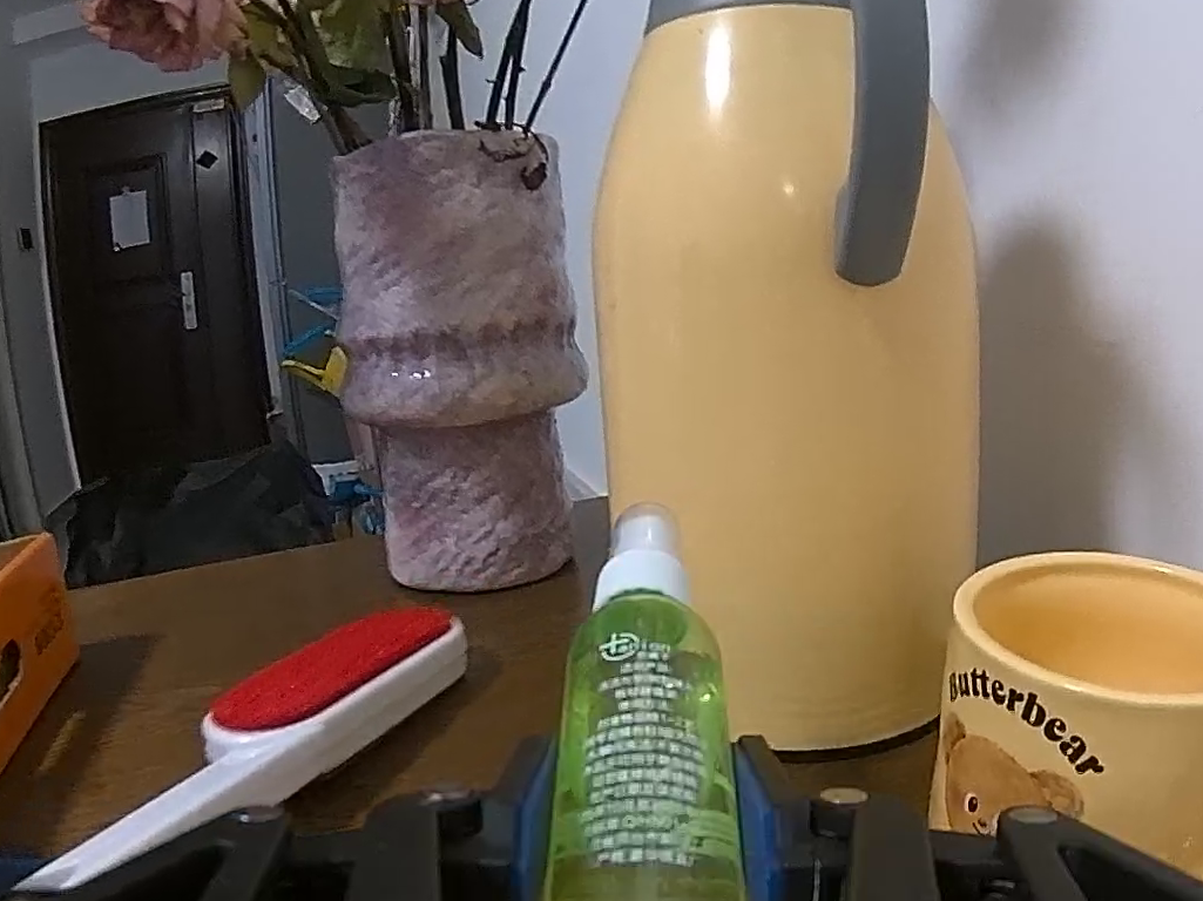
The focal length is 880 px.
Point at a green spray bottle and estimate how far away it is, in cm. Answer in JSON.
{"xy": [644, 892], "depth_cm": 10.8}
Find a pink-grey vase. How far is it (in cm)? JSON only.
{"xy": [450, 224], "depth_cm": 39.4}
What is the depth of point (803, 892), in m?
0.097
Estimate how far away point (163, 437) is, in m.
4.189
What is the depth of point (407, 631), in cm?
34.3
